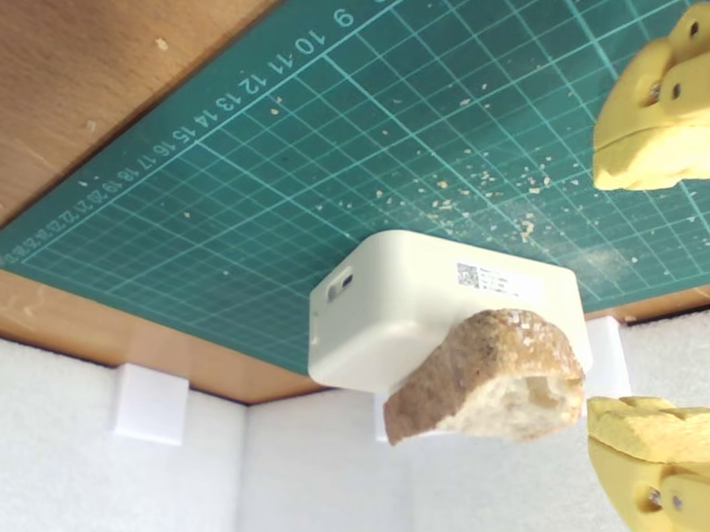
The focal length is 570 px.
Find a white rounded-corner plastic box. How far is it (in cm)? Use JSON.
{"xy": [412, 282], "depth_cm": 30.9}
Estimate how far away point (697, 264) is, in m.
0.337
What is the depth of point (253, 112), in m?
0.246
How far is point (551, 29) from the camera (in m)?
0.203
